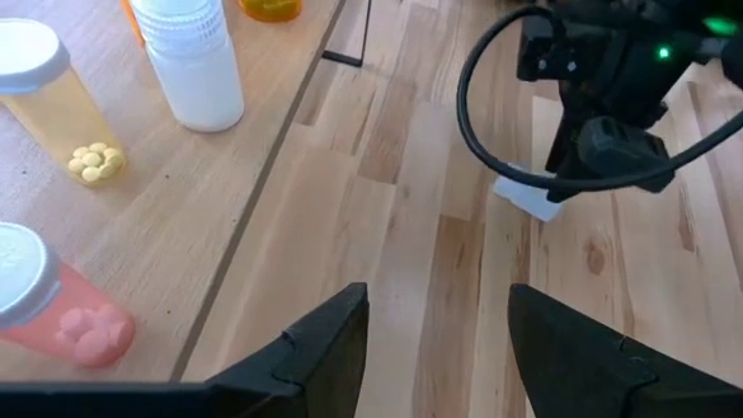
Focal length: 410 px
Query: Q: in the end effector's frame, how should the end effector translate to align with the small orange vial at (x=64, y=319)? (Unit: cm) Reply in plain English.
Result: The sideways and vertical offset from the gripper's axis to the small orange vial at (x=64, y=319) is 10.8cm left and 0.7cm down.
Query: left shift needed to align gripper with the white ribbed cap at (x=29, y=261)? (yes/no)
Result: Yes
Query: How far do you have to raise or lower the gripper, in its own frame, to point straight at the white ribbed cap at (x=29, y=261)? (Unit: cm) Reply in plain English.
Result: Aligning the fingers with the white ribbed cap at (x=29, y=261), as seen in the wrist camera, takes a vertical move of 1.5cm up.
